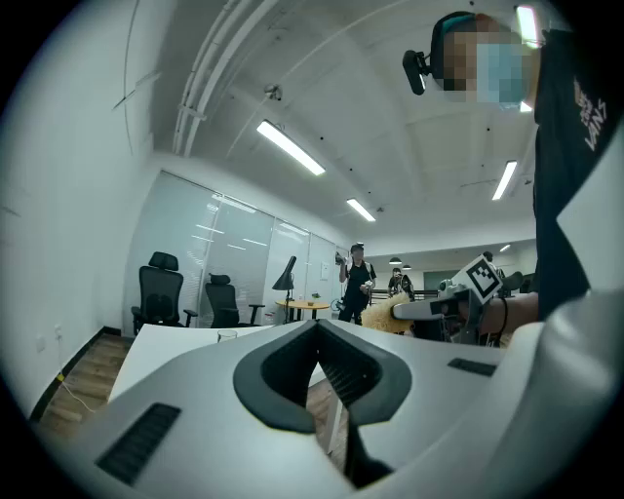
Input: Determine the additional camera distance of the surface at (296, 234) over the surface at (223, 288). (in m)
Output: It's 1.54m deeper.
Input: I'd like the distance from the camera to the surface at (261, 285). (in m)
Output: Approximately 2.53m.
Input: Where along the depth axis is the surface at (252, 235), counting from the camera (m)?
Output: Estimated at 2.53m.
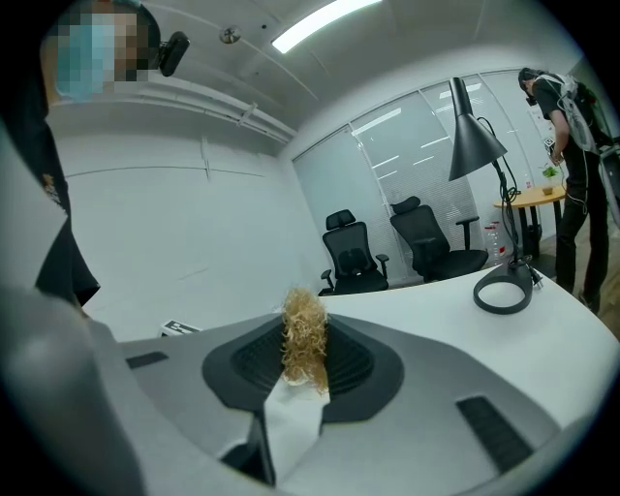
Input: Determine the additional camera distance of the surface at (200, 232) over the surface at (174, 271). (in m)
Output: It's 0.25m deeper.
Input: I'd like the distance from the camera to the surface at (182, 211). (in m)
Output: Approximately 1.12m.
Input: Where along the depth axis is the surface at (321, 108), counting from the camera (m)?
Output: Estimated at 1.81m.
